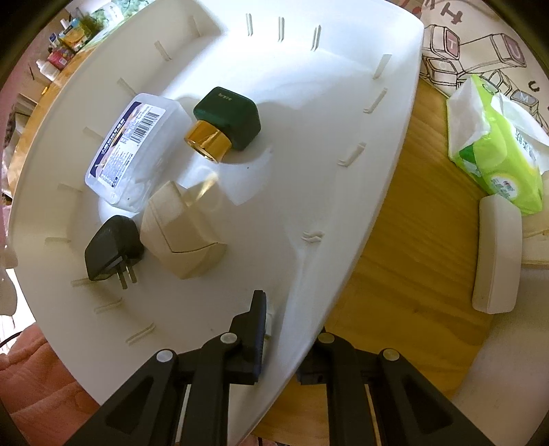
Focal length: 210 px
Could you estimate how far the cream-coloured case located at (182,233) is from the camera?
approximately 11.7 cm
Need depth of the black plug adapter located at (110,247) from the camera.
approximately 11.5 cm
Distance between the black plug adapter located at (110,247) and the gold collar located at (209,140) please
approximately 10.0 cm
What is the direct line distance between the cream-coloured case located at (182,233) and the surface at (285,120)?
approximately 10.3 cm
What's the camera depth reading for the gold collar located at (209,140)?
approximately 11.2 cm
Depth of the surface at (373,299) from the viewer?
approximately 14.7 cm
